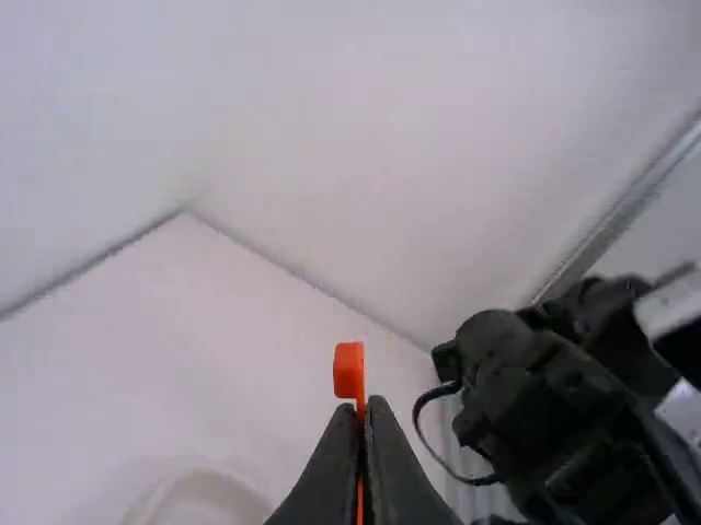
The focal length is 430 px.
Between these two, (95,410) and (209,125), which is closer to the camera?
(95,410)

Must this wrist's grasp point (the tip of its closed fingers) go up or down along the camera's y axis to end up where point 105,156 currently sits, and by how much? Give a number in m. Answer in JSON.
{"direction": "up", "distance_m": 0.186}

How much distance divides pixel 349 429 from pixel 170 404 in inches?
21.88

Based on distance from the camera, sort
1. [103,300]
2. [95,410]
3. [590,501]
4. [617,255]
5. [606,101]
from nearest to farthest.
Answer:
[590,501]
[95,410]
[103,300]
[606,101]
[617,255]

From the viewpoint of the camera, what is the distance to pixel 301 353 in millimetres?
784

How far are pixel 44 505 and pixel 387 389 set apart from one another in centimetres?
56.0

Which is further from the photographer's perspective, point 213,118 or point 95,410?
point 213,118

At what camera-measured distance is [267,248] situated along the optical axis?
992 millimetres

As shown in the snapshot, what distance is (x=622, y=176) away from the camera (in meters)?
0.84

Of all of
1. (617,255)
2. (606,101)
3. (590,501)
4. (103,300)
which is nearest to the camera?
(590,501)

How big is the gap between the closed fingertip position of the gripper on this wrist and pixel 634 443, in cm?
12.3

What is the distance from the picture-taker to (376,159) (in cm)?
87.8

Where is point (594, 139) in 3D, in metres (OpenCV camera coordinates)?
(0.451, -0.245, 0.816)

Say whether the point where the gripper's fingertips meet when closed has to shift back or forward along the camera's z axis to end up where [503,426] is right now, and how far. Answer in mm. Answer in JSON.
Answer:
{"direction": "forward", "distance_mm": 88}

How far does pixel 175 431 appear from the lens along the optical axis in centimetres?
52.5

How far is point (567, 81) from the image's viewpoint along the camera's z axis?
77.9cm

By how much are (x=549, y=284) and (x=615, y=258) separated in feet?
0.47

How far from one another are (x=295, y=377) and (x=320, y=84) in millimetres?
553

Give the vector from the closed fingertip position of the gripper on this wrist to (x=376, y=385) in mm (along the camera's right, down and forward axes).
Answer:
(31, 196, 733)

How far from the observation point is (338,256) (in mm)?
981

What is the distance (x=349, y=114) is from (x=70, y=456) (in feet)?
2.31

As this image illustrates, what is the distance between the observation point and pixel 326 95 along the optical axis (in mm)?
835

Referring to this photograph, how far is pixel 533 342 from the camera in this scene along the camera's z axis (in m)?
0.19

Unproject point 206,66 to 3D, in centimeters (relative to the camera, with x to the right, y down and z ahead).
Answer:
(-25.8, -33.8, 71.5)

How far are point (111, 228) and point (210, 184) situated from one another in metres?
0.28

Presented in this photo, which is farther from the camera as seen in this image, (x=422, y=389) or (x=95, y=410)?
(x=422, y=389)

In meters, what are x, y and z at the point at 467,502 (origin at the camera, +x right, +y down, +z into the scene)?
(0.168, 0.371, 0.667)
